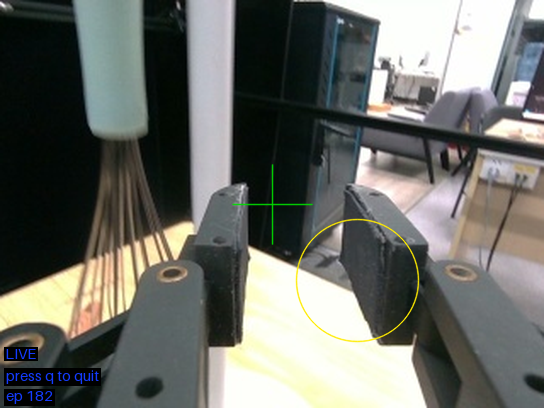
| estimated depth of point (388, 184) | 3.00m |
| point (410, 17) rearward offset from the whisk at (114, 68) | 4.06m |
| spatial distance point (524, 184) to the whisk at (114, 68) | 1.46m |
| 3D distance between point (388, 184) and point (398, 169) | 0.49m |
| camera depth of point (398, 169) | 3.40m |
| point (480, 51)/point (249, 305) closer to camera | point (249, 305) |
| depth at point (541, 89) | 1.37m |
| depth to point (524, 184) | 1.26m |
